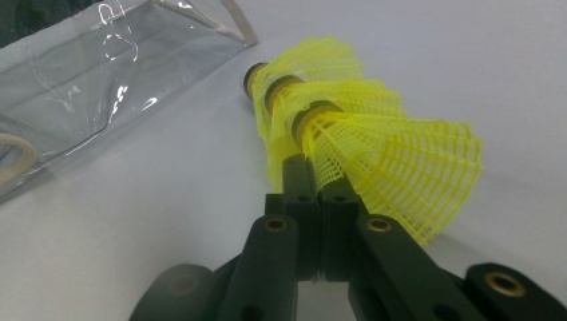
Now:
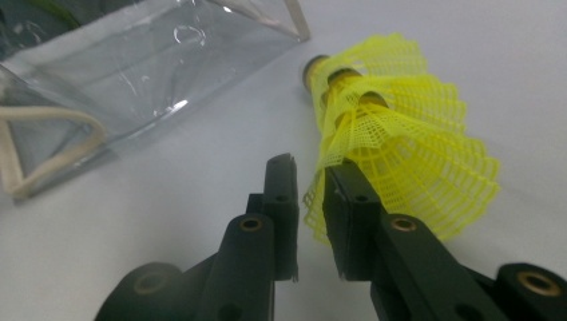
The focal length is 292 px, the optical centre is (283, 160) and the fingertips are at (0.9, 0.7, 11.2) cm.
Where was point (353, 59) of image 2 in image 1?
[292, 65]
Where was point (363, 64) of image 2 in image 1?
[303, 70]
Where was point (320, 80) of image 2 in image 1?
[262, 89]
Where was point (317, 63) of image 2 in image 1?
[257, 71]
